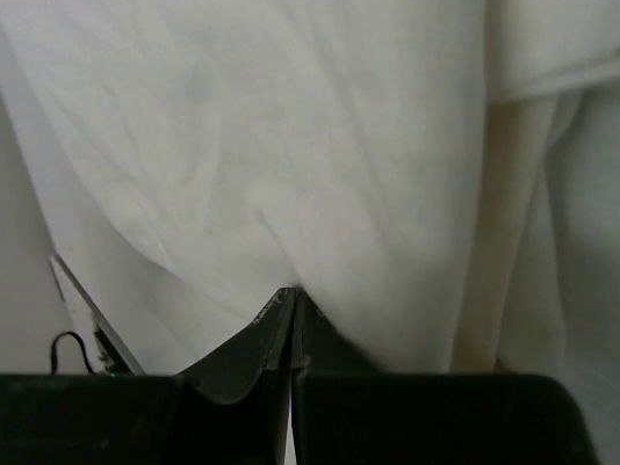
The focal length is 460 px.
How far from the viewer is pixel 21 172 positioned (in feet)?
2.193

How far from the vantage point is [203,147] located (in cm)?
18.3

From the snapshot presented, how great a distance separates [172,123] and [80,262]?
467mm

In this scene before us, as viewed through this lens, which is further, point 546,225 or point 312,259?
point 312,259

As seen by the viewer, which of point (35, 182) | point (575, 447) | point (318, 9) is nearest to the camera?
point (575, 447)

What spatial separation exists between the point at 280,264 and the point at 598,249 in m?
0.104

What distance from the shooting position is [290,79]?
0.431ft

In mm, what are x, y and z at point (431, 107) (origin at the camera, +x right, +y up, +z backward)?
(26, 26, -97)

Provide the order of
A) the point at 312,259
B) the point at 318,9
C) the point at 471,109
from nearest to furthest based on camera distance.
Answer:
1. the point at 471,109
2. the point at 318,9
3. the point at 312,259

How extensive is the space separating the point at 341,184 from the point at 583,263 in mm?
62

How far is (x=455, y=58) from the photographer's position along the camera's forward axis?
90mm

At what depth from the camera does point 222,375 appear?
0.080 meters

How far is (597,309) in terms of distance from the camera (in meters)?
0.094

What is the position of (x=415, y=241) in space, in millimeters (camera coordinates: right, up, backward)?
(26, -2, -111)

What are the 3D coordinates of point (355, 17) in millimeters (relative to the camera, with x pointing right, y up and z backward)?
(10, 48, -103)

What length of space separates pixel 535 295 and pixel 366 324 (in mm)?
47

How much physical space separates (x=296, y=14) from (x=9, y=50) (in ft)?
1.581

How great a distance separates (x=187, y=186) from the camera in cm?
20.3

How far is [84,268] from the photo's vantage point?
0.587 metres

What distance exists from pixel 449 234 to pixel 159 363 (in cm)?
40.0

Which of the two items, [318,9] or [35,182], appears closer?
[318,9]

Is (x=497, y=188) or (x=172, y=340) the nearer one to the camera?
(x=497, y=188)

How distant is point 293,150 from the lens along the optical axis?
14.1cm
